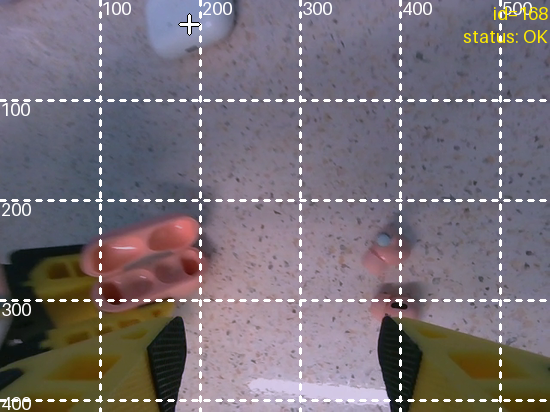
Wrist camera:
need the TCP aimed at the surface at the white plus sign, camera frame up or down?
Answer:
Go up.
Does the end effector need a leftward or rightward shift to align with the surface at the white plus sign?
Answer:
Left for the surface at the white plus sign.
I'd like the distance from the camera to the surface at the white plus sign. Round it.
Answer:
About 19 centimeters.
